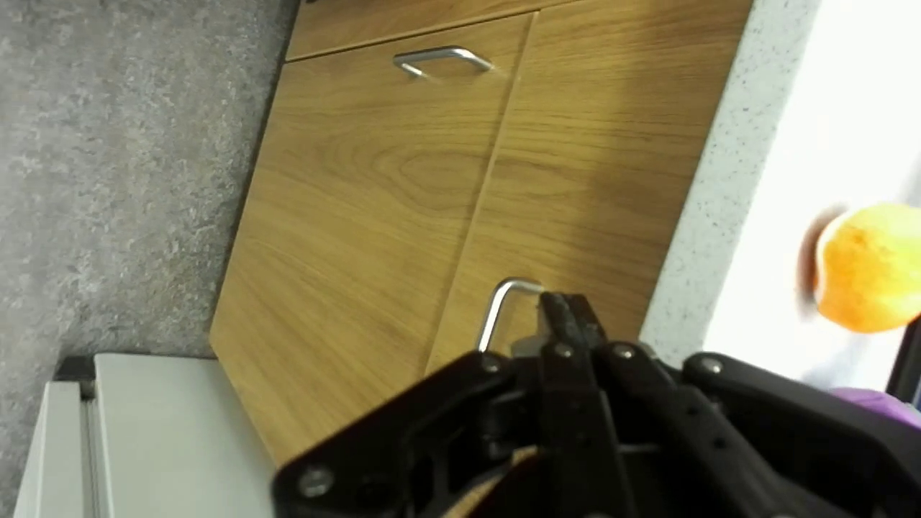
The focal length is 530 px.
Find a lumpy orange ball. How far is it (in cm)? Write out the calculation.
Pixel: (868, 250)
Edge pixels: (867, 207), (867, 332)
Apparent span = 332 - 207 = 125 px
Real span: about 5.2 cm
Distance from the camera = focal length * real span / apparent span = 530 * 5.2 / 125 = 22.0 cm
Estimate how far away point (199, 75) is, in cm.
87.0
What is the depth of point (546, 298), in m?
0.162
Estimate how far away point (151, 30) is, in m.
0.821
